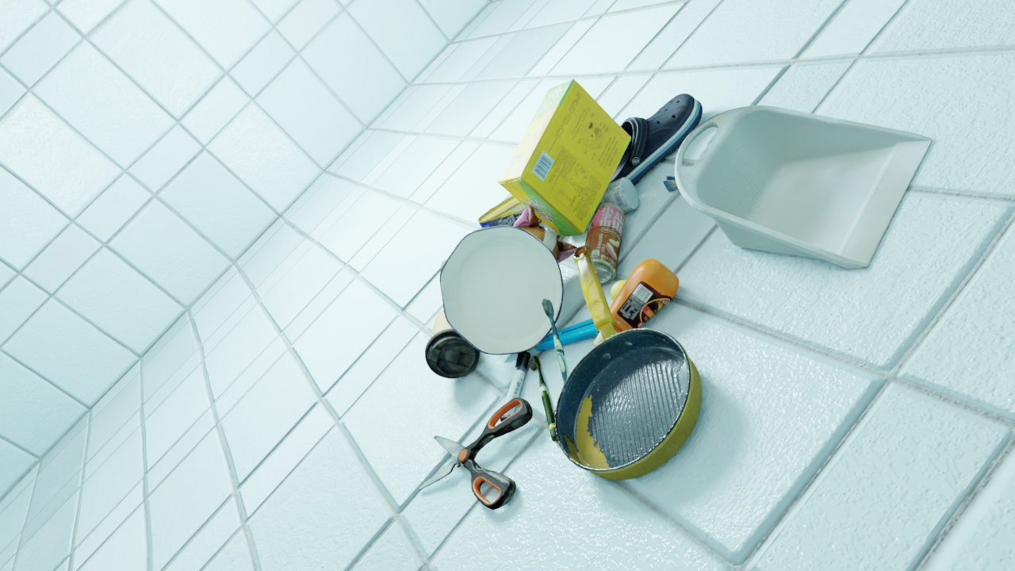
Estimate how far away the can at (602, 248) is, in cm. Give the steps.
Opposite edges: (613, 204), (600, 282)
Actual size across the line of sight ≈ 13.0 cm
Size in the image = √((613 − 600)² + (282 − 204)²) = 79 px
Focal length ≈ 730 px
Depth = focal length × actual size / size in the image = 730 × 13.0 / 79 = 120.1 cm
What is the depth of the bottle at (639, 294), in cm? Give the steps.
Opposite edges: (614, 329), (675, 274)
Actual size across the line of sight ≈ 11.5 cm
Size in the image = √((675 − 614)² + (329 − 274)²) = 82 px
Depth = focal length × actual size / size in the image = 730 × 11.5 / 82 = 102.4 cm
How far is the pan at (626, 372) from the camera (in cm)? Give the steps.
Opposite edges: (588, 252), (561, 448)
Actual size across the line of sight ≈ 25.9 cm
Size in the image = √((588 − 561)² + (448 − 252)²) = 198 px
Depth = focal length × actual size / size in the image = 730 × 25.9 / 198 = 95.5 cm
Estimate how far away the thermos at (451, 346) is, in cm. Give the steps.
Opposite edges: (434, 321), (475, 368)
Actual size across the line of sight ≈ 10.8 cm
Size in the image = √((475 − 434)² + (368 − 321)²) = 62 px
Depth = focal length × actual size / size in the image = 730 × 10.8 / 62 = 127.2 cm
